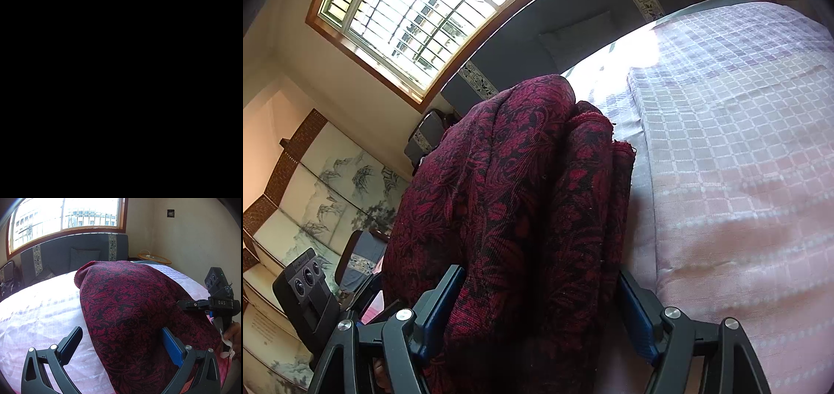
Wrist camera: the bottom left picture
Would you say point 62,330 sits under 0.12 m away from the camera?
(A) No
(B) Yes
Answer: (A)
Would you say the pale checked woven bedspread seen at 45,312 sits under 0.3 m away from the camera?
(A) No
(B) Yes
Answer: (B)
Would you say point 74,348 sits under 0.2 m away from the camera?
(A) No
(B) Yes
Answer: (B)
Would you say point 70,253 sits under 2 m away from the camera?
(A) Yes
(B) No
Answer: (A)
